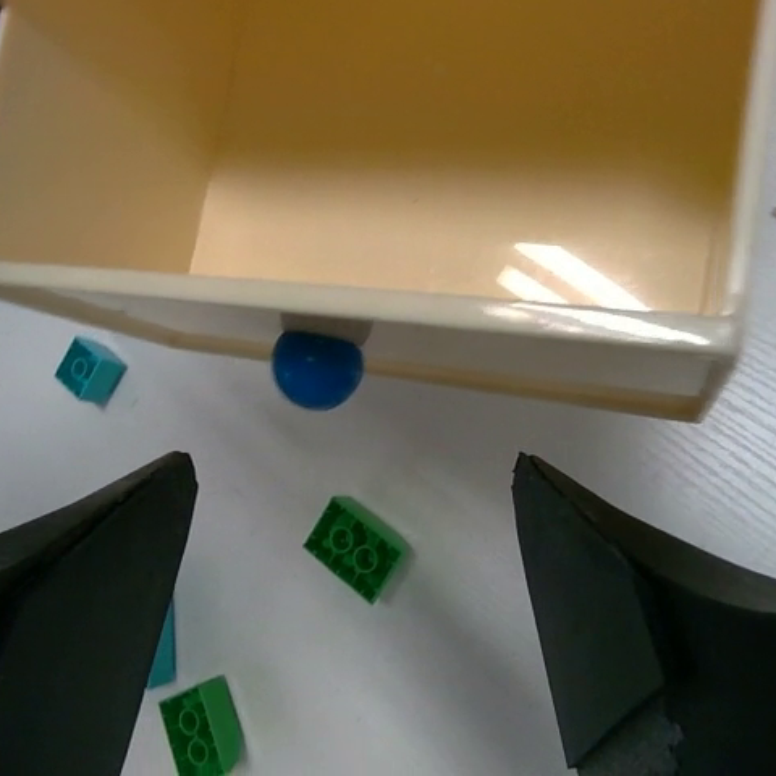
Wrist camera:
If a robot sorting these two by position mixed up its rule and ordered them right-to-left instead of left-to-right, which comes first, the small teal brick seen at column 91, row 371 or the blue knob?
The blue knob
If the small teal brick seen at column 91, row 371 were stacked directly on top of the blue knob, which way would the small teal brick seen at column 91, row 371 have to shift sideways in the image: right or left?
Right
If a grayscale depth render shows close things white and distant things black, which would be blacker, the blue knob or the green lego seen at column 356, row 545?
The green lego
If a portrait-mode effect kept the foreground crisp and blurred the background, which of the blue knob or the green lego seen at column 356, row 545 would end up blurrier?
The green lego
